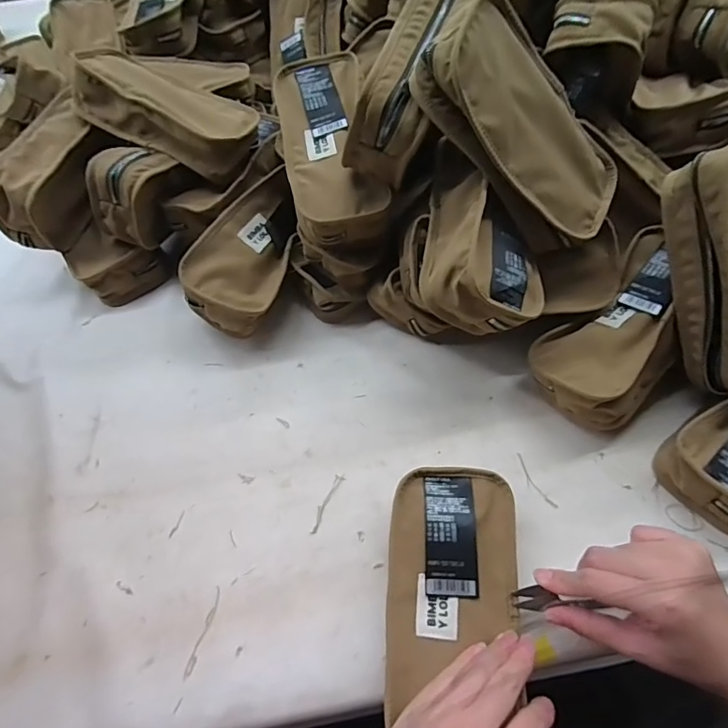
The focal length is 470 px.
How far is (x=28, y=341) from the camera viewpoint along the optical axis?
0.501 meters

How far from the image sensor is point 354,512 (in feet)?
1.296

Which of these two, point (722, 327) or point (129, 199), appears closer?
point (722, 327)

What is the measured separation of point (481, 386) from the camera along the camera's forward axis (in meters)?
0.454

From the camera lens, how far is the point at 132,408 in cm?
46.0

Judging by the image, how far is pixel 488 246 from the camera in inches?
14.10

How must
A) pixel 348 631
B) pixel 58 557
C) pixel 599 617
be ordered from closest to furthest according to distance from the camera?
pixel 599 617 → pixel 348 631 → pixel 58 557

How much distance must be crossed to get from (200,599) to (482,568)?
0.218 meters

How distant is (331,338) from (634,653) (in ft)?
1.151

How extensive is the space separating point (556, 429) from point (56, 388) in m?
0.487

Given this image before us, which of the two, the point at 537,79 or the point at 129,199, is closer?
the point at 537,79

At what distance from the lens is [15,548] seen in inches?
15.45

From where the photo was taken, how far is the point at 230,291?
0.444 m

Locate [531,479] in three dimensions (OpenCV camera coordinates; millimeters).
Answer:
(143, 99, 402)

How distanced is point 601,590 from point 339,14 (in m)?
0.716

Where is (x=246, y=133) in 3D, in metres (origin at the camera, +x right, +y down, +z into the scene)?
(-0.122, -0.241, 0.490)

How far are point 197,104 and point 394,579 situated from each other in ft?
1.620

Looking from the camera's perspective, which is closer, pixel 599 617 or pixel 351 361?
pixel 599 617

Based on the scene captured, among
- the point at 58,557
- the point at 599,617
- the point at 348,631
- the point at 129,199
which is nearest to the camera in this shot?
the point at 599,617

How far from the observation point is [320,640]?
345 millimetres

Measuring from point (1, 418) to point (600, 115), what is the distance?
64.6cm

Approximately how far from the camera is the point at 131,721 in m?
0.327

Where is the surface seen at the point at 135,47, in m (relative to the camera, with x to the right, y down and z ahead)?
(-0.296, -0.410, 0.608)
